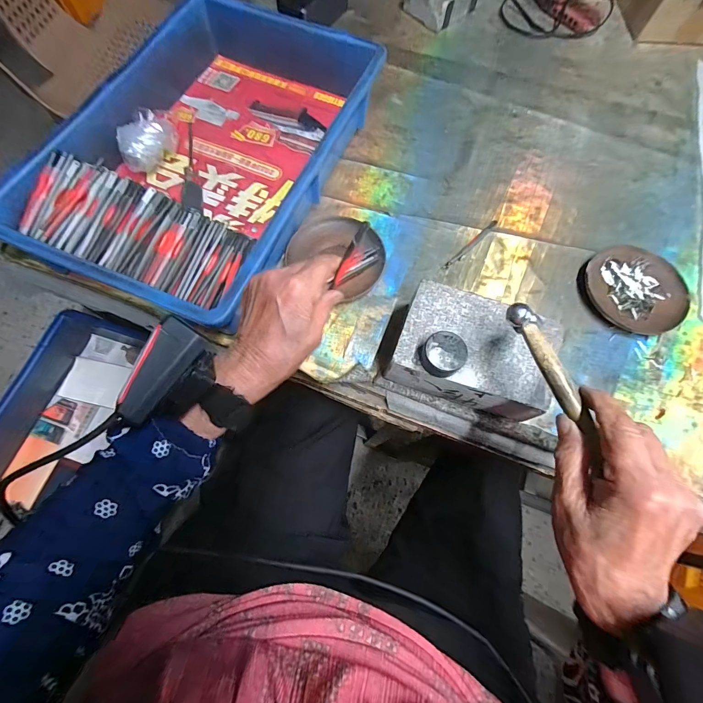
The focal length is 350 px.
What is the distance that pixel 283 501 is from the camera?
0.389 metres

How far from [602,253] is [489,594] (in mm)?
426

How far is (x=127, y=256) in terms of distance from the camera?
1.193 feet

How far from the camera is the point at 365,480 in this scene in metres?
0.854

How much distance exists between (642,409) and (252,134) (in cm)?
59.1

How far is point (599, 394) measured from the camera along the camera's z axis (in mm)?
234

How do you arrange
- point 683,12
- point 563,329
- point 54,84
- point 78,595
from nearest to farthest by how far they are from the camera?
point 78,595 < point 563,329 < point 683,12 < point 54,84

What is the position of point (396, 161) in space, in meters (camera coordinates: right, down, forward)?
(0.062, -0.264, 0.483)

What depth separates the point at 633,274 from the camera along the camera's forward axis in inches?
16.80

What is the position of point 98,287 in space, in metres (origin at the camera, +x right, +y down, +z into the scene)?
(-0.282, -0.071, 0.388)

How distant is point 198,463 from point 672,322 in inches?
20.48

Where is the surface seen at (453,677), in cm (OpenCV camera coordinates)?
(8.5, 26.9, 28.8)

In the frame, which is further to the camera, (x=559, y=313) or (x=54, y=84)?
(x=54, y=84)

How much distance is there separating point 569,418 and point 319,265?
211 millimetres

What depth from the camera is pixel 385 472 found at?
86.4 centimetres

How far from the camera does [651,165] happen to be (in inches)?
19.76

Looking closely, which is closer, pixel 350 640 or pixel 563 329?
pixel 350 640

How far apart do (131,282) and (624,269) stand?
21.78 inches

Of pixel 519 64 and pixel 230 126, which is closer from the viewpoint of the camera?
pixel 230 126

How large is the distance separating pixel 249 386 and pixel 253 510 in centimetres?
19.6

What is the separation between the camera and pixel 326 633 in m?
0.261

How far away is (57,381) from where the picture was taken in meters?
0.570

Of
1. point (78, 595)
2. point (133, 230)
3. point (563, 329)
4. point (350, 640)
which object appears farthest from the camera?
point (563, 329)
